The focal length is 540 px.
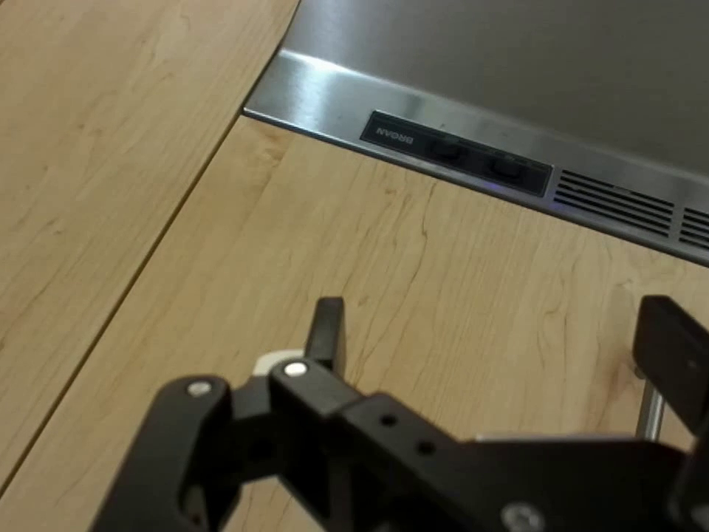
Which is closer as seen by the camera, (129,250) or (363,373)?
(363,373)

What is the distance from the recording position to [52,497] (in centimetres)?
33.0

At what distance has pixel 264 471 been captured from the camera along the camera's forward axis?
117mm

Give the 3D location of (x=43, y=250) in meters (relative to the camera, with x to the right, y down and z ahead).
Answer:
(-0.220, -0.011, 0.401)

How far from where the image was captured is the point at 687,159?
1.249ft

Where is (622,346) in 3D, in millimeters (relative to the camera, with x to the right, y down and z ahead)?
(175, 53, 342)

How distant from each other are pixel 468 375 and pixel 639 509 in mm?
267

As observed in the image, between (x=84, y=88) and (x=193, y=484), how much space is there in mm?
461

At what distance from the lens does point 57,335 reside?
37.3cm

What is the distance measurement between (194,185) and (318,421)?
0.353m

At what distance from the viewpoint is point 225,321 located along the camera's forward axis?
0.368 meters

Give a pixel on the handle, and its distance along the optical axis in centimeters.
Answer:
[651,417], 31.6 centimeters

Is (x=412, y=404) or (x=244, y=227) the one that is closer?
(x=412, y=404)

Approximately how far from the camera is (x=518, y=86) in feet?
1.298

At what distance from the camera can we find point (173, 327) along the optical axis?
14.55 inches

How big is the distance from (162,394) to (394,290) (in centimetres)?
26.9

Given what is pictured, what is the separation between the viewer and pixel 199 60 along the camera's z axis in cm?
46.7

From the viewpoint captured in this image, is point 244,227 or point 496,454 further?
point 244,227

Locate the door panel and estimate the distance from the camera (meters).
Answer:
(434, 252), 0.379 meters
